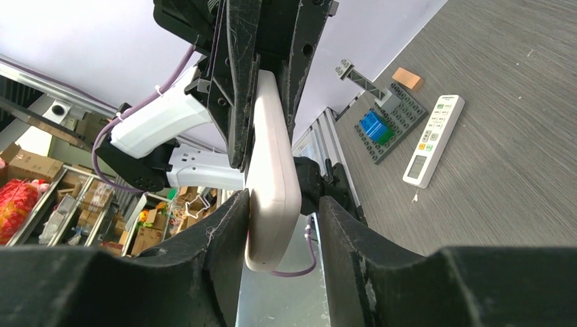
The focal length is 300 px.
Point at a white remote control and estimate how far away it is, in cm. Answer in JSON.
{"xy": [448, 109], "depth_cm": 44.1}
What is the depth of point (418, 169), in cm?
44.6
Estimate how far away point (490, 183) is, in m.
0.367
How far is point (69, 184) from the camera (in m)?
3.564
